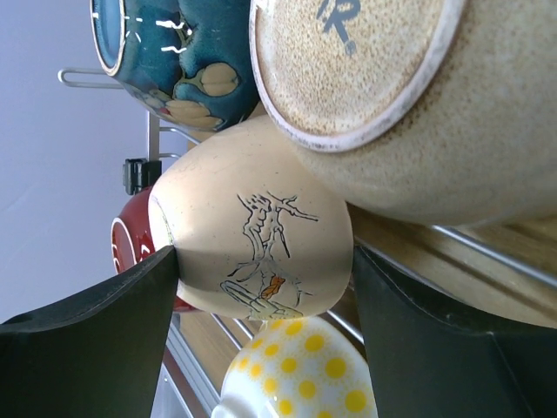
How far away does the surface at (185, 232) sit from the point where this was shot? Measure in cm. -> 13.5 centimetres
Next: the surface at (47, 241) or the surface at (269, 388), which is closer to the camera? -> The surface at (269, 388)
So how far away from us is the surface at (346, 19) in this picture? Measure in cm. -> 7.2 centimetres
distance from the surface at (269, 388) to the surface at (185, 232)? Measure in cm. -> 8.7 centimetres
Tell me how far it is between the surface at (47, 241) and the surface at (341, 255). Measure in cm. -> 38.1 centimetres
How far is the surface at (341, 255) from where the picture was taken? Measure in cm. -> 14.0 centimetres
